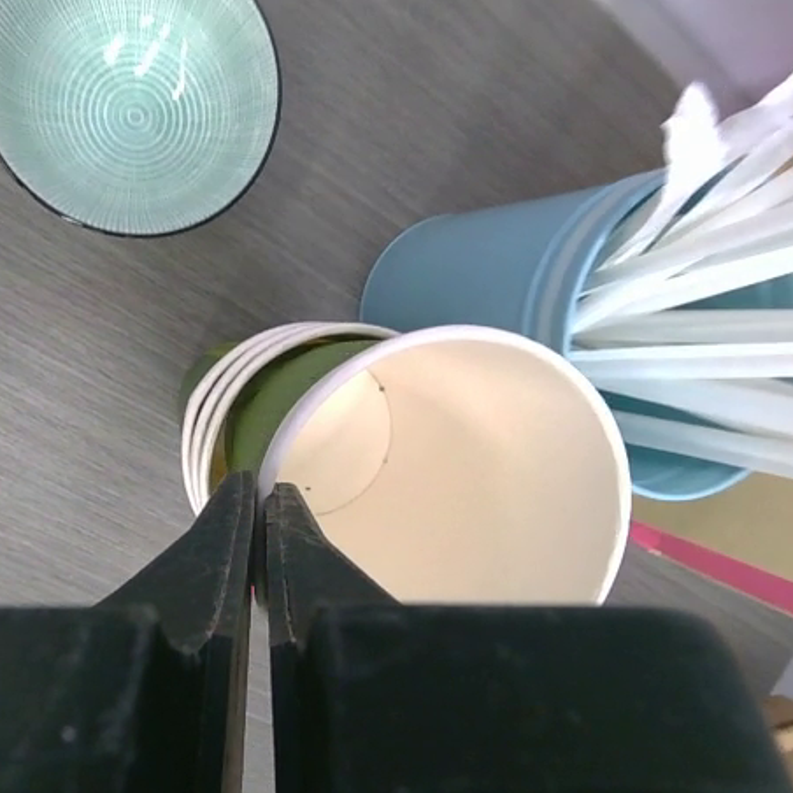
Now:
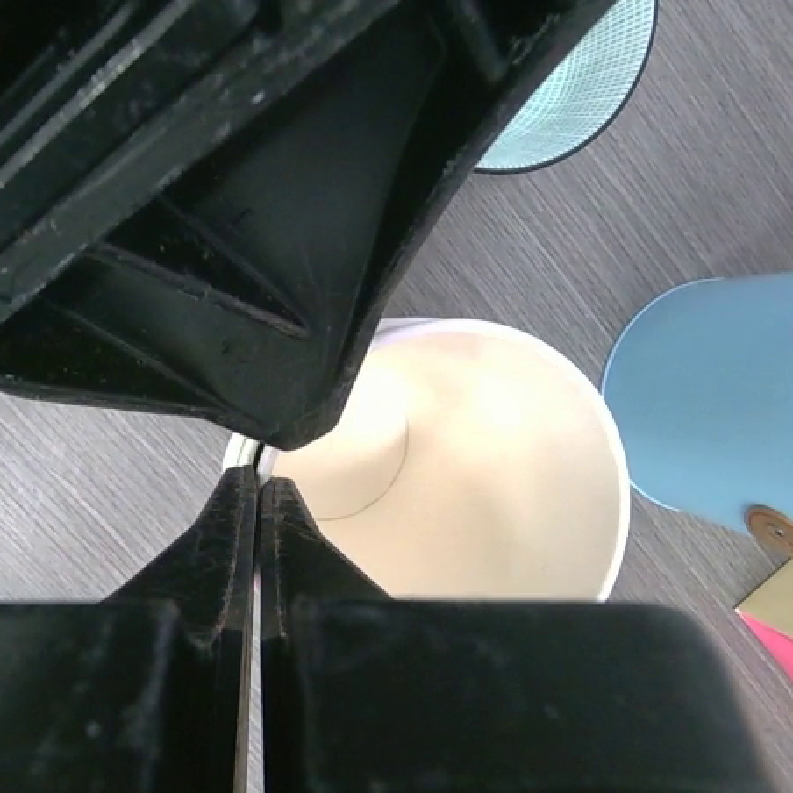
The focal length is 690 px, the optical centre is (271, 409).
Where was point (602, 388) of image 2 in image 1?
hidden
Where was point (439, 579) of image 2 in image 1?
hidden
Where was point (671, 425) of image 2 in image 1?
hidden
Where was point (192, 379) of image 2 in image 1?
moved
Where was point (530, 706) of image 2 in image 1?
on the gripper
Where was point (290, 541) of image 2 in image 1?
on the gripper
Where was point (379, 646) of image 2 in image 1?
on the gripper
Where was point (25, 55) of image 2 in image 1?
out of view
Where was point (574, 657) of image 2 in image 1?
on the gripper
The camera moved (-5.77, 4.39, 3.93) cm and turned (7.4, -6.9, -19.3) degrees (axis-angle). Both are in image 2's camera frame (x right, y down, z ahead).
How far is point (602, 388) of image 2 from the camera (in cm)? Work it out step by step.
Match in image 1: hidden, so can't triangulate
Depth by eye ≈ 30.0 cm
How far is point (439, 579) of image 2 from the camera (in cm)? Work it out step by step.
Match in image 1: hidden, so can't triangulate
Depth by eye ≈ 19.0 cm
